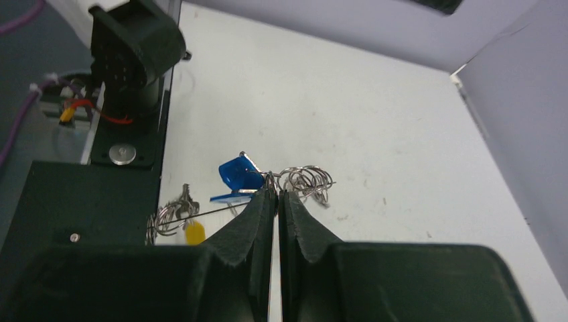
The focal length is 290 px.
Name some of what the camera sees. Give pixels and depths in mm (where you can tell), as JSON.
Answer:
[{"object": "keyring", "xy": [214, 212]}, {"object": "yellow-headed key", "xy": [195, 233], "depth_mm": 344}]

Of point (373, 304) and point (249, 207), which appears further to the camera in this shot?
point (249, 207)

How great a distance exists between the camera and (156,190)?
356mm

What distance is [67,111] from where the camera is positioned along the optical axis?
34.8 cm

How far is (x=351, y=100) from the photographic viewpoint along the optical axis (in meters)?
0.586

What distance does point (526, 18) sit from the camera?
2.191 ft

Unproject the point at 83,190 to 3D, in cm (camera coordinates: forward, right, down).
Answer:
(32.4, -22.4, 3.3)

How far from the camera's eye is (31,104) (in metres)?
0.352

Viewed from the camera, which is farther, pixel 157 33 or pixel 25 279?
pixel 157 33

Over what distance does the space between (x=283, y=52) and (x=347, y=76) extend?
14.6 cm

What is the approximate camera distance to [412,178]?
0.535 metres

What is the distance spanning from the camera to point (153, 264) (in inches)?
1.27

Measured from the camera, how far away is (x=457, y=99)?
750mm

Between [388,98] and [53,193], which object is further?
[388,98]

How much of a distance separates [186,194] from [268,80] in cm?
26.7

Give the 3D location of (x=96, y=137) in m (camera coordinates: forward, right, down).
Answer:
(0.355, -0.228, -0.029)

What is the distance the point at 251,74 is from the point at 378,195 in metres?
0.303

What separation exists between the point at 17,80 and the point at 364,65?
2.028ft
